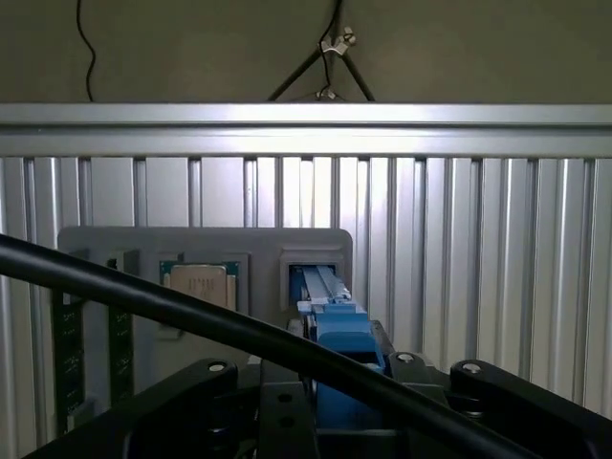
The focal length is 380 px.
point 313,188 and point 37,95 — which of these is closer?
point 313,188

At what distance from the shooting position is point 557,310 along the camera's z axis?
27.1 centimetres

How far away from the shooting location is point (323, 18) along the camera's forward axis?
1059 millimetres

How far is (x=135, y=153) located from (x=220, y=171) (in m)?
0.062

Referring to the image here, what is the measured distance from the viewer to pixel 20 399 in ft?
0.905

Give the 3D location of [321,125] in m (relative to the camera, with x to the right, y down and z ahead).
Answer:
(0.011, -0.076, 0.266)

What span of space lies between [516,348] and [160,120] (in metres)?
0.304

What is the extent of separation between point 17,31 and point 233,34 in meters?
0.615

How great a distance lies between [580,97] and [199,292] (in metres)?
1.265

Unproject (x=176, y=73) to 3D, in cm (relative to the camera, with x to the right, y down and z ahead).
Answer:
(-36.6, -45.4, 105.7)

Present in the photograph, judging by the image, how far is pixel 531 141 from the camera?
0.871 ft

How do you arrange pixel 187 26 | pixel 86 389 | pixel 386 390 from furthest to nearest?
pixel 187 26
pixel 86 389
pixel 386 390

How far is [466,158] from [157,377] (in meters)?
0.267

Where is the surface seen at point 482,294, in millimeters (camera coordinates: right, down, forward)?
(128, 44, 270)

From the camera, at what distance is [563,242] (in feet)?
0.883

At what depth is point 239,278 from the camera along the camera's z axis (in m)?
0.251

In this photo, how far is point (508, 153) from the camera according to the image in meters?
0.265

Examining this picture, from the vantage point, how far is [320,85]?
97.6cm

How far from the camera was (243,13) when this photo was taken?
3.470 feet

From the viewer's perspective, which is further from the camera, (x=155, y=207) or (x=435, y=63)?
(x=435, y=63)

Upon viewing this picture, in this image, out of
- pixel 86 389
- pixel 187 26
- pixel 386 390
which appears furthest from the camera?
pixel 187 26

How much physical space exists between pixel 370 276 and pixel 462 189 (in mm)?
90

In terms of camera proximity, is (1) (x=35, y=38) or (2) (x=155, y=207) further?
(1) (x=35, y=38)
